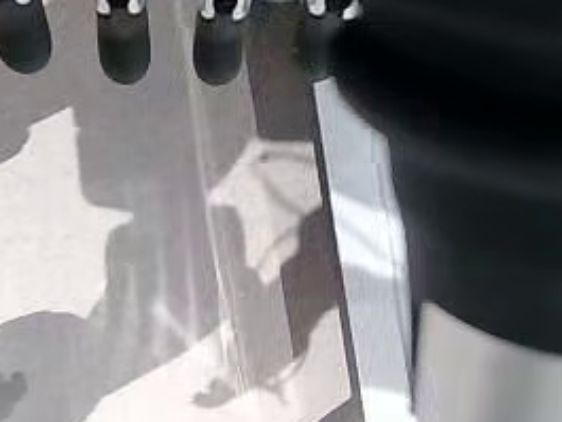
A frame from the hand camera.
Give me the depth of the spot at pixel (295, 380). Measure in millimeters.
694 millimeters
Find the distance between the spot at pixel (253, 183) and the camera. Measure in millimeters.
668 millimeters
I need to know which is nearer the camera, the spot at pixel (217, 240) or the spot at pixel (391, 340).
the spot at pixel (391, 340)
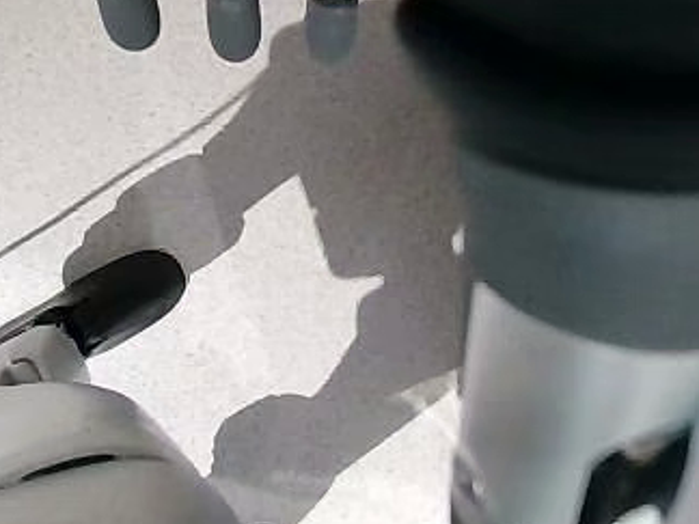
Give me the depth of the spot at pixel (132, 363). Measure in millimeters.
598 millimeters
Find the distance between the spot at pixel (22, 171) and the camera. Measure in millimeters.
558 millimeters
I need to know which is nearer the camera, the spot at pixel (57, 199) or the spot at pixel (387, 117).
the spot at pixel (57, 199)
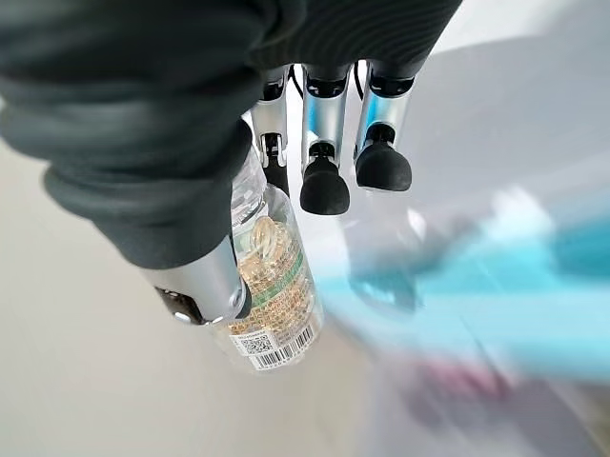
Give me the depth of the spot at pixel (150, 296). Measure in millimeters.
482 millimeters
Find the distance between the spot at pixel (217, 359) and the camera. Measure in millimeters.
532 millimeters
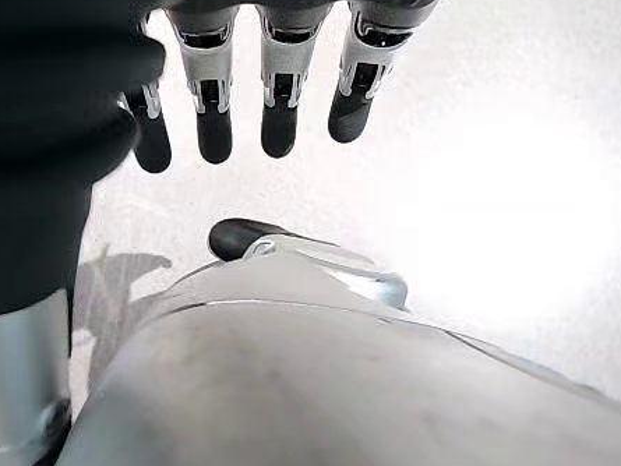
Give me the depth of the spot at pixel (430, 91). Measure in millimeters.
586 millimeters
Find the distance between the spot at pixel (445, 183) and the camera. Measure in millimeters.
583 millimeters
